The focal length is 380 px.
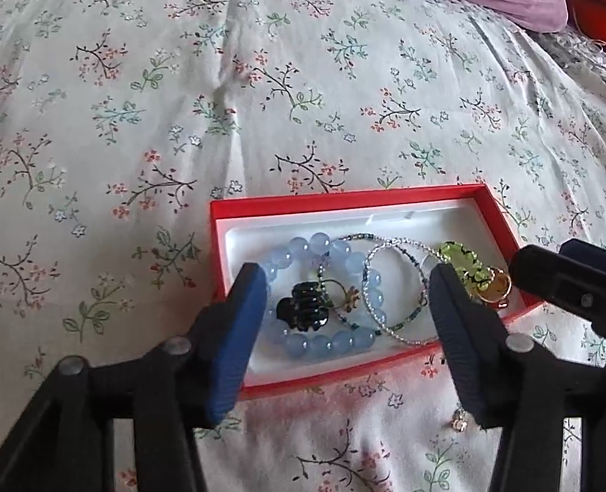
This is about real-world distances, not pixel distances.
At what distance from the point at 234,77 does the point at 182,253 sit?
15.3 cm

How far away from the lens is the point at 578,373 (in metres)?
0.063

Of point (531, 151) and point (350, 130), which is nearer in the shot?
point (350, 130)

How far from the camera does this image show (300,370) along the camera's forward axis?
0.527 feet

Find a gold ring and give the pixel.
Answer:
(497, 286)

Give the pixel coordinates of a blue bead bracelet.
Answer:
(300, 253)

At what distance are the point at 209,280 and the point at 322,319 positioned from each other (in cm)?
7.7

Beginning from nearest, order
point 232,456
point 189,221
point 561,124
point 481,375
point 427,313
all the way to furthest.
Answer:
point 481,375, point 232,456, point 427,313, point 189,221, point 561,124

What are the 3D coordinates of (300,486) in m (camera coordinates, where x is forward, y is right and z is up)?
(0.169, -0.005, -0.128)

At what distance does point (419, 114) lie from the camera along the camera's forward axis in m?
0.315

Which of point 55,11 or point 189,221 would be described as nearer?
point 189,221

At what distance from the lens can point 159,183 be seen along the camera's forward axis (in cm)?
23.0

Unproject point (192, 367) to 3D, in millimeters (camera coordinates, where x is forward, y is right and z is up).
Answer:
(80, -25, -28)

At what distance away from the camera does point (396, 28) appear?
0.336 m

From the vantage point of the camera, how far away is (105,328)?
0.594 ft

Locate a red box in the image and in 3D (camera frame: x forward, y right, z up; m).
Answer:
(361, 199), at (0.206, 0.033, 0.026)

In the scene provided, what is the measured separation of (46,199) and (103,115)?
0.268ft

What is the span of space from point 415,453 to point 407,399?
0.035 meters

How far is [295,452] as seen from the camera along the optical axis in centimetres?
17.8

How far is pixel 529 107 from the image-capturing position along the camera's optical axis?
353 millimetres

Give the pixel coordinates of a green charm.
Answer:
[459,266]
